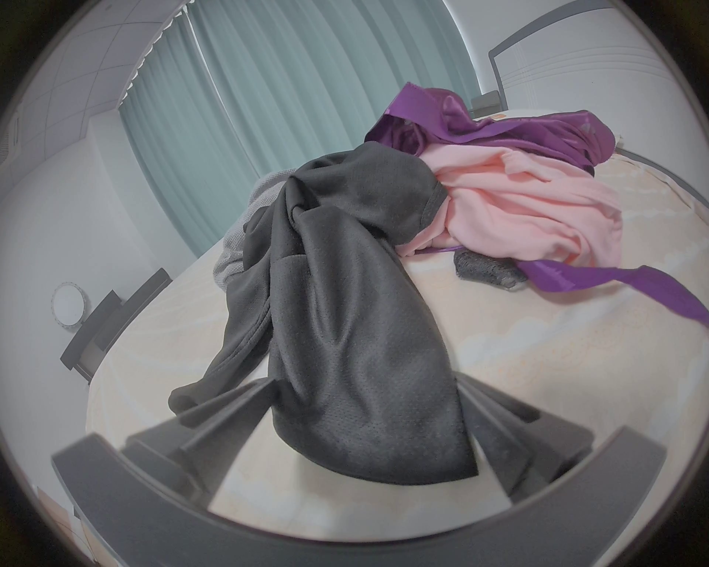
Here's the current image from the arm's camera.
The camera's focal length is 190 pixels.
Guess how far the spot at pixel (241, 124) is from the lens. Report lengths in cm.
106.6

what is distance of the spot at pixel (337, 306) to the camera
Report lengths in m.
0.101

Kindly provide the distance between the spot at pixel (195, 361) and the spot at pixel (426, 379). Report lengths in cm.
22.8

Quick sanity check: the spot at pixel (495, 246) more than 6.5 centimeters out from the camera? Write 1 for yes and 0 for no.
1

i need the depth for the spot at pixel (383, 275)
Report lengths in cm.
10.3

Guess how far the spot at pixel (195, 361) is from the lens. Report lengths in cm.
16.3

